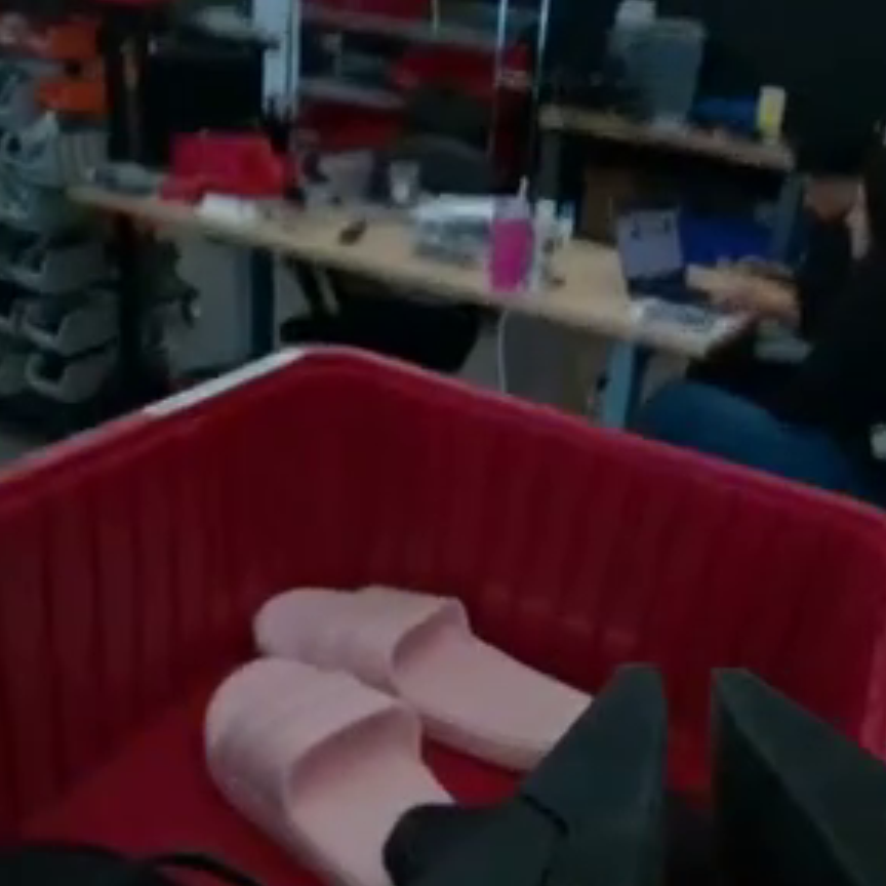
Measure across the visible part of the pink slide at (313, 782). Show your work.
Actual size: about 9.6 cm
Edge pixels: (271, 833), (385, 697)
Size in the image = sqrt((385 - 271)^2 + (833 - 697)^2) = 177 px
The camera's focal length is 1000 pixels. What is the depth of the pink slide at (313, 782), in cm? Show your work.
Depth = focal length * actual size / size in the image = 1000 * 9.6 / 177 = 54.2 cm
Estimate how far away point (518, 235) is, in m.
2.244
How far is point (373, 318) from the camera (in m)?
3.026
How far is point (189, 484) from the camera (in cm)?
58.7
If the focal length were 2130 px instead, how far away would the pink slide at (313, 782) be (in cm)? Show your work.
Depth = focal length * actual size / size in the image = 2130 * 9.6 / 177 = 115.5 cm
